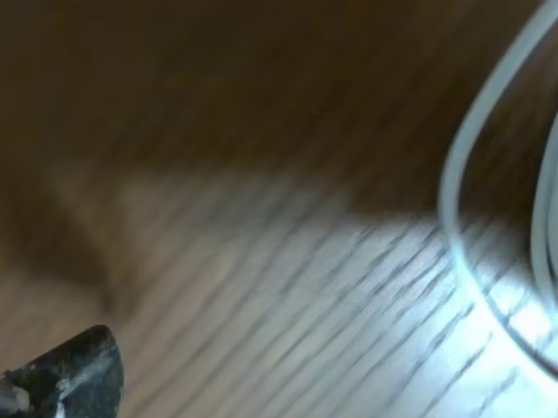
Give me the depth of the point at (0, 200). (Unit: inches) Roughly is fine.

4 in

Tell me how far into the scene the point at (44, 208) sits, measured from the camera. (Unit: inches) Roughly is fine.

4 in

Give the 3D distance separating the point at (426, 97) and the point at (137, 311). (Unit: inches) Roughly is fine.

3 in

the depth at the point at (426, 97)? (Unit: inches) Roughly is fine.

3 in

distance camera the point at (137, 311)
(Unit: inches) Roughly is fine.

4 in

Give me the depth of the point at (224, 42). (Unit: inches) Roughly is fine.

4 in

